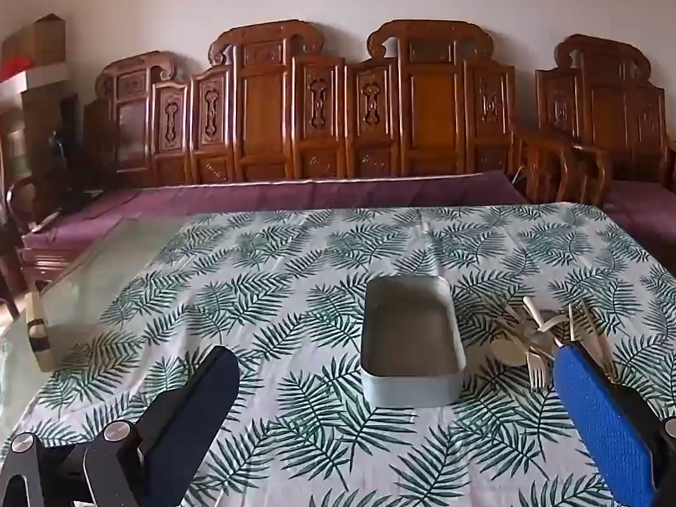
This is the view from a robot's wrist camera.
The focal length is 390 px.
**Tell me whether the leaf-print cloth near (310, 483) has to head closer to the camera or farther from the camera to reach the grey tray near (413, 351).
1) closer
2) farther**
2) farther

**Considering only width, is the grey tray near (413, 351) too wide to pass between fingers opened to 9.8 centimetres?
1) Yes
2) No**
1) Yes

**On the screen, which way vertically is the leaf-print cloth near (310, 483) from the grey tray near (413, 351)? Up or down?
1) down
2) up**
1) down

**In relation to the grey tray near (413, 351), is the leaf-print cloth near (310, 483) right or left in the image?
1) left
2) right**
1) left

